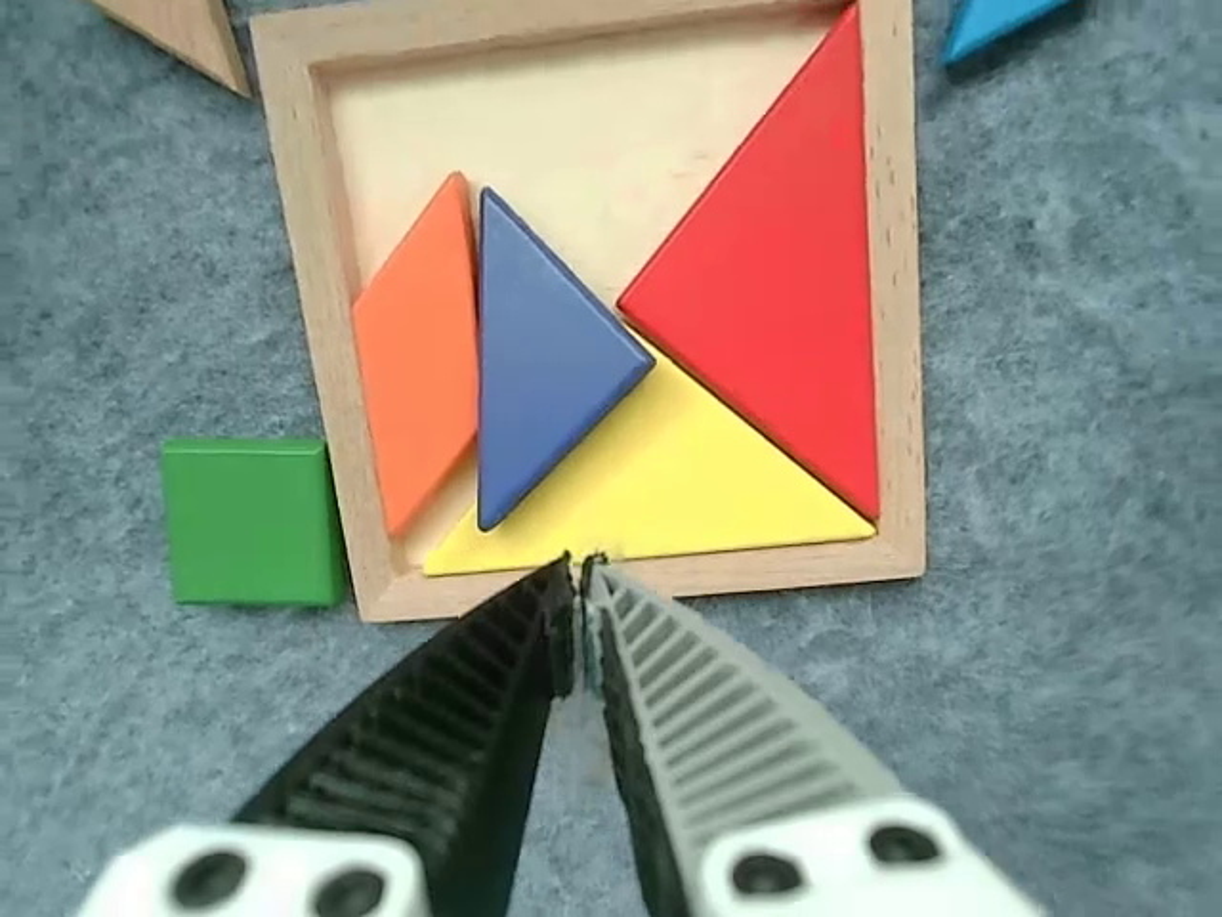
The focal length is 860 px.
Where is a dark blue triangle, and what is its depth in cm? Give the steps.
Pixel: (562, 362)
Edges: (482, 360), (654, 361)
Span in pixels = √((654 − 482)² + (361 − 360)²) = 172 px
Actual span ≈ 3.4 cm
Depth = focal length × actual span ÷ span in pixels = 860 × 3.4 ÷ 172 = 17.0 cm
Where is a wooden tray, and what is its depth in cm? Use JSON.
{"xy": [388, 96], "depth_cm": 16.8}
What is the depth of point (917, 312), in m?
0.167
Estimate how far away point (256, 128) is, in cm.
17.3
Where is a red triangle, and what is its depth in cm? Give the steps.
Pixel: (753, 295)
Edges: (643, 271), (868, 262)
Span in pixels = √((868 − 643)² + (271 − 262)²) = 225 px
Actual span ≈ 4.3 cm
Depth = focal length × actual span ÷ span in pixels = 860 × 4.3 ÷ 225 = 16.4 cm
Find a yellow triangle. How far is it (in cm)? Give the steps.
Pixel: (673, 476)
Edges: (634, 390), (649, 557)
Span in pixels = √((649 − 634)² + (557 − 390)²) = 168 px
Actual span ≈ 3.6 cm
Depth = focal length × actual span ÷ span in pixels = 860 × 3.6 ÷ 168 = 18.4 cm
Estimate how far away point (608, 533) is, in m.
0.180
